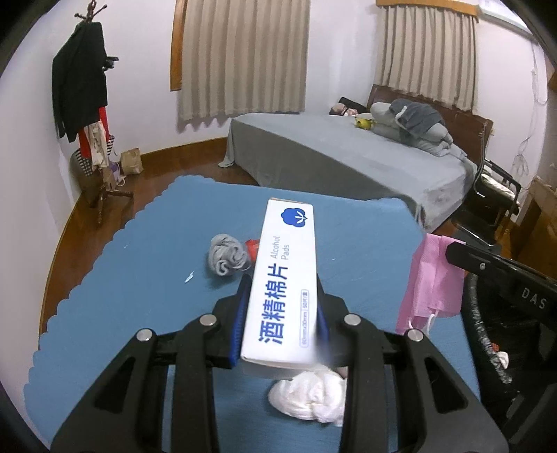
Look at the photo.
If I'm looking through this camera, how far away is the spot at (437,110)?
Estimated at 1.76 m.
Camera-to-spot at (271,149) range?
The depth is 1.37 m.
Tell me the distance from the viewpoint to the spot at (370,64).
Approximately 2.29 m.
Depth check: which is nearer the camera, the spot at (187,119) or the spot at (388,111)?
Should be the spot at (388,111).
